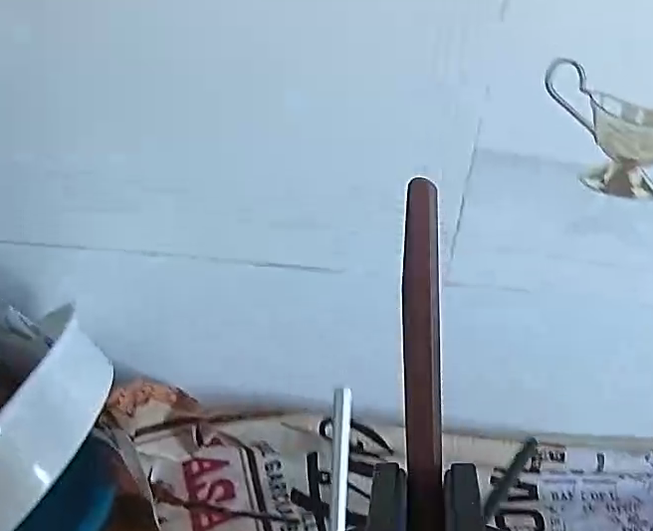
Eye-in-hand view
<question>What's the depth of point (230, 471) in this frame?</question>
<answer>The camera is 0.452 m from point (230, 471).</answer>
<question>How much distance separates the camera from point (493, 374)?</question>
<answer>Maybe 0.431 m.</answer>
<question>the camera and point (15, 251) more than 0.2 m apart? (Y/N)</question>
<answer>Y</answer>
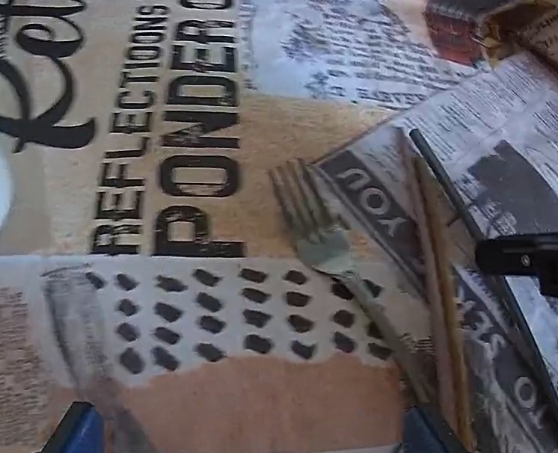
<question>What's the depth of point (289, 298) in this frame?</question>
<answer>The camera is 0.197 m from point (289, 298).</answer>
<question>How much distance separates the camera from point (34, 354)?</question>
<answer>Maybe 0.163 m.</answer>
<question>the camera and point (17, 63) more than 0.42 m apart? (Y/N)</question>
<answer>N</answer>
